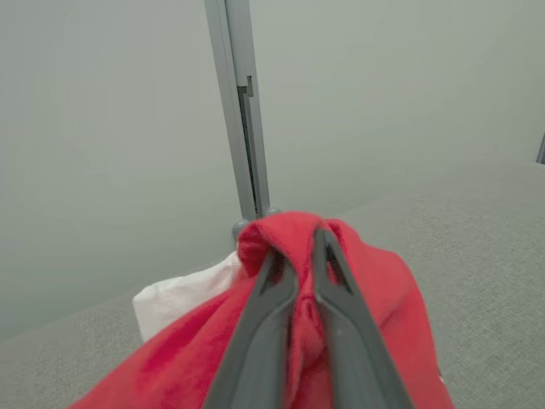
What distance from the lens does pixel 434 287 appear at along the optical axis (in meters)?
0.336

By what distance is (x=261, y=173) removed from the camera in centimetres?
68.8

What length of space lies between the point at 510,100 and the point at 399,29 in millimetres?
455

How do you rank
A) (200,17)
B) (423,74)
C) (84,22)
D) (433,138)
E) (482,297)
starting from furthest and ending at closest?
(433,138)
(423,74)
(200,17)
(84,22)
(482,297)

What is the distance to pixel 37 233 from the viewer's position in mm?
552

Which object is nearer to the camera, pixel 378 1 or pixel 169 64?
pixel 169 64

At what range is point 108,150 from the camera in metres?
0.549

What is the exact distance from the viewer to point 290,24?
0.590m

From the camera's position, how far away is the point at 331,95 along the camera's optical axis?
0.676 meters

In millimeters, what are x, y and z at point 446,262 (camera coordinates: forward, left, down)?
(369, -192, 64)

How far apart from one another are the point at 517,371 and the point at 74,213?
0.593m

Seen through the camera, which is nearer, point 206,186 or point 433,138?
point 206,186

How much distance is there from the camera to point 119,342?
0.315 m

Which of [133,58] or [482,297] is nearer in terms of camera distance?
[482,297]

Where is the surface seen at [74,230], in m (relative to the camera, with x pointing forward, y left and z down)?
(0.573, 0.303, 0.041)

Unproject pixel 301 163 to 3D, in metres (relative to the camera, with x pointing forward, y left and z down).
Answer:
(0.719, -0.060, -0.084)

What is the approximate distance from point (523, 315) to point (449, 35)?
65.3 centimetres

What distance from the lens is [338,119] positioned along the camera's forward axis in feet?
2.319

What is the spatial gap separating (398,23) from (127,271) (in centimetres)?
68.2

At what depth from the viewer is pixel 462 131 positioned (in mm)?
864

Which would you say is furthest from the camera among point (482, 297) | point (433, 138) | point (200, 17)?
point (433, 138)

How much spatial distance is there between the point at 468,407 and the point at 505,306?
122mm

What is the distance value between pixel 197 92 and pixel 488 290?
48.8cm
